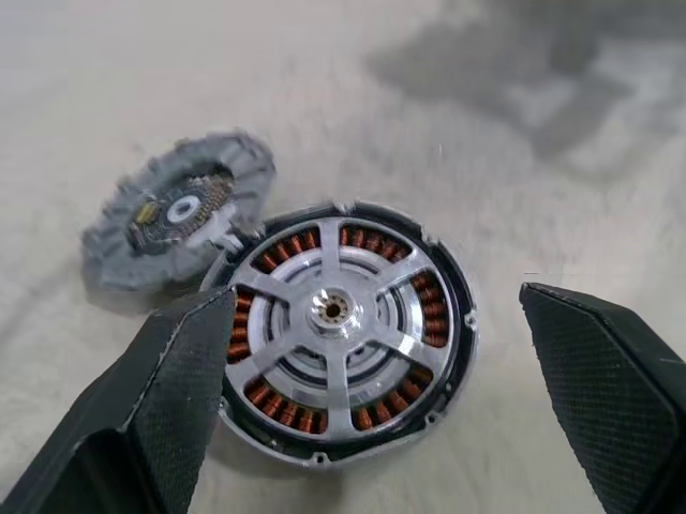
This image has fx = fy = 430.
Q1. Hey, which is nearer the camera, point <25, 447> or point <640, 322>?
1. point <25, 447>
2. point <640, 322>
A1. 2

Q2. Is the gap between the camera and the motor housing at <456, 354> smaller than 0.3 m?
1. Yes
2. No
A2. 1

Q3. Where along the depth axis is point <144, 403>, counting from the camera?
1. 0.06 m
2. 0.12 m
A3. 1

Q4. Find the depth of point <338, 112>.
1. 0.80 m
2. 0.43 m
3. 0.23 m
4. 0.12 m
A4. 3

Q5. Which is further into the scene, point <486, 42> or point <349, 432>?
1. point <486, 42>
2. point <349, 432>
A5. 1

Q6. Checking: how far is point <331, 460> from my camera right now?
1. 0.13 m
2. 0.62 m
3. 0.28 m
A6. 1

